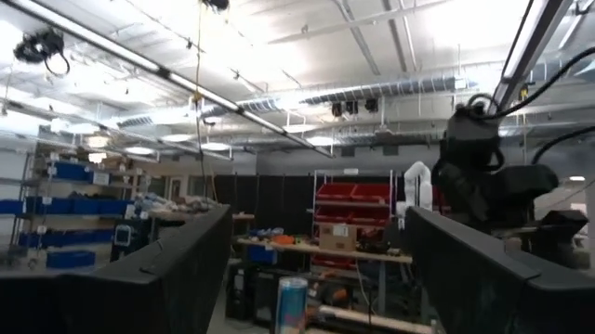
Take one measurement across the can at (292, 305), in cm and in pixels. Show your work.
Actual size ≈ 5.1 cm
Endpoints: (277, 305), (306, 306)
Size in pixels = √((306 − 277)² + (306 − 305)²) = 29 px
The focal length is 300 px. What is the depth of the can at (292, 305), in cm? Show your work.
Distance = focal length × actual size / size in pixels = 300 × 5.1 / 29 = 52.8 cm
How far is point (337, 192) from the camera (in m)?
4.25
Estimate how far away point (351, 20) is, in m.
2.71
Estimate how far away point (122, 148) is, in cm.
528.8
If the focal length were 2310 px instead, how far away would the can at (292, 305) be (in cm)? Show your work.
Distance = focal length × actual size / size in pixels = 2310 × 5.1 / 29 = 406.2 cm
